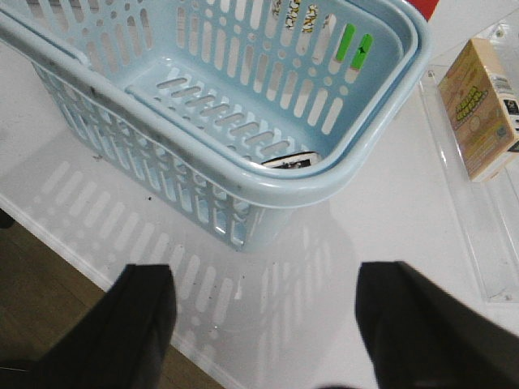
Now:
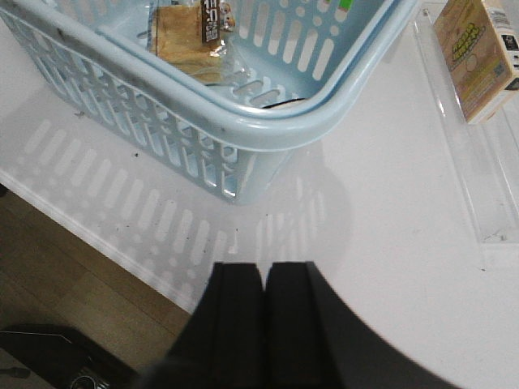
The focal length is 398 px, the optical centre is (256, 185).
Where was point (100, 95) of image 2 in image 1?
[119, 142]
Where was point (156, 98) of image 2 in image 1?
[178, 154]
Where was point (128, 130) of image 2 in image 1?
[143, 175]
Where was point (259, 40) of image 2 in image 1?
[272, 94]
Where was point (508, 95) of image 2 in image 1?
[511, 156]
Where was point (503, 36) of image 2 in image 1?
[505, 101]
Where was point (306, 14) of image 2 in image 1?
[317, 74]
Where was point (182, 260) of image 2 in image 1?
[187, 306]
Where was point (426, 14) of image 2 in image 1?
[430, 75]
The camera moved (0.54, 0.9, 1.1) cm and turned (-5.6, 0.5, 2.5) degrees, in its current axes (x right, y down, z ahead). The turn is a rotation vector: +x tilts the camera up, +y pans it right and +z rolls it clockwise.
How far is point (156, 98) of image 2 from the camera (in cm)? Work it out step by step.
Match in image 1: (178, 154)
Lens distortion: small
Without the rotation = (178, 154) rotated by (5.6, -0.5, -2.5) degrees = (171, 118)
Parallax in y = 118 - 98 = 20 px
Pixels from centre = 118 - 185 = -67 px
Depth = (focal length × move down - pixels from centre × move ahead) / parallax = (398 × 0.9 - (-67) × 1.1) / 20 = (358.2 - (-73.7)) / 20 = 431.9 / 20 = 21.6 cm
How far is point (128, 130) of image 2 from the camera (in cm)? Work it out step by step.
Match in image 1: (143, 175)
Lens distortion: small
Without the rotation = (143, 175) rotated by (5.6, -0.5, -2.5) degrees = (137, 141)
Parallax in y = 141 - 130 = 11 px
Pixels from centre = 141 - 185 = -44 px
Depth = (focal length × move down - pixels from centre × move ahead) / parallax = (398 × 0.9 - (-44) × 1.1) / 11 = (358.2 - (-48.4)) / 11 = 406.6 / 11 = 37.0 cm
